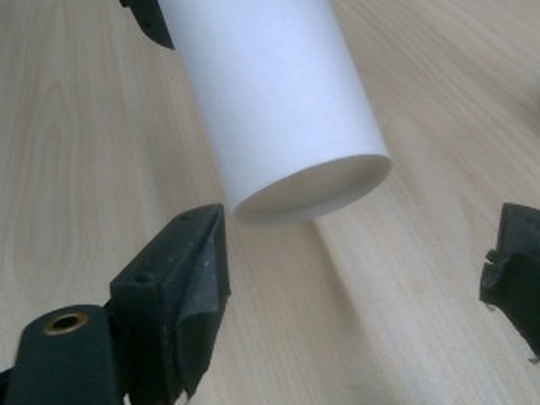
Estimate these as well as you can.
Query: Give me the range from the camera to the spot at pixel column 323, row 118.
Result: 11.1 cm, roughly.
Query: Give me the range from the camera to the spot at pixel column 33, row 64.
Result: 31.9 cm, roughly.
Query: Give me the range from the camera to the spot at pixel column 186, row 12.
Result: 12.9 cm, roughly.
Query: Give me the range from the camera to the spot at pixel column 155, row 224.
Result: 21.4 cm, roughly.
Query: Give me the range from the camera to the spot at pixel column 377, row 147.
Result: 11.5 cm, roughly.
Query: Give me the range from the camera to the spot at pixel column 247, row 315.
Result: 17.8 cm, roughly.
